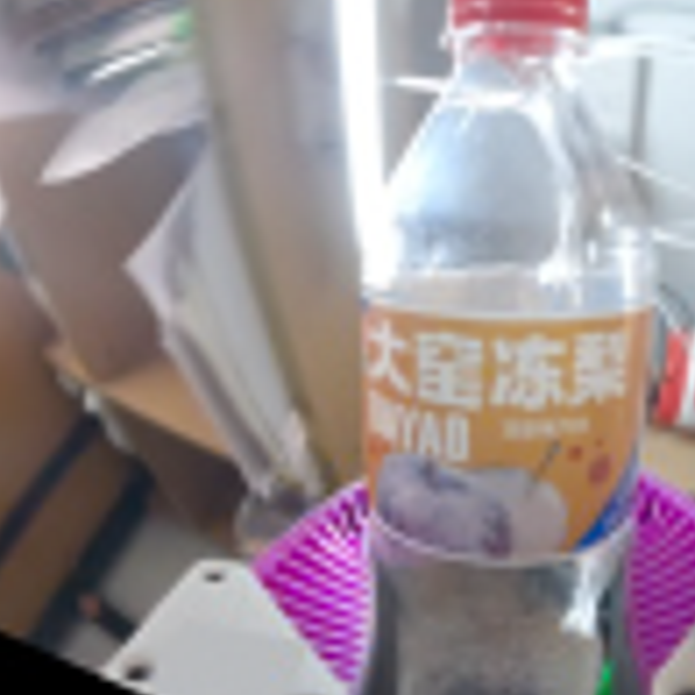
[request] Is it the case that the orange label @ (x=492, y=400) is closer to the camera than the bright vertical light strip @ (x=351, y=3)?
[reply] Yes.
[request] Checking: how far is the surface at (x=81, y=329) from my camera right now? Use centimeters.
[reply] Depth: 72.2 centimeters.
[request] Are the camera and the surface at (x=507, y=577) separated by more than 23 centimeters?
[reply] No.
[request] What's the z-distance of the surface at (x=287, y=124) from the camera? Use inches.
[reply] Roughly 15.0 inches from the viewpoint.
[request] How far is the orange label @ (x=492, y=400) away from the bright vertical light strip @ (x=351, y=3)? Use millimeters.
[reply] About 329 millimeters.
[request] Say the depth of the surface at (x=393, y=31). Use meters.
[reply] Roughly 0.472 meters.
